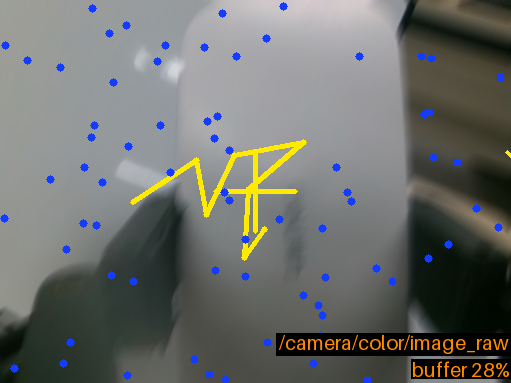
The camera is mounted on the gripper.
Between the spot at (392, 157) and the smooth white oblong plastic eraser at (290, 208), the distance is three centimetres.
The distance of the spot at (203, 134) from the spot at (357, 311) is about six centimetres.
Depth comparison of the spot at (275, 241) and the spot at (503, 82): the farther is the spot at (503, 82).
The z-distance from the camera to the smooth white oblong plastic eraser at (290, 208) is nine centimetres.
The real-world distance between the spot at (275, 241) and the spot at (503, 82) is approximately one hundred fifty-two centimetres.
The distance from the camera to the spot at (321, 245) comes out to nine centimetres.
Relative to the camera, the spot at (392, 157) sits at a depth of nine centimetres.
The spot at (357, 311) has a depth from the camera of nine centimetres.
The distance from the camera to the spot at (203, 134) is nine centimetres.
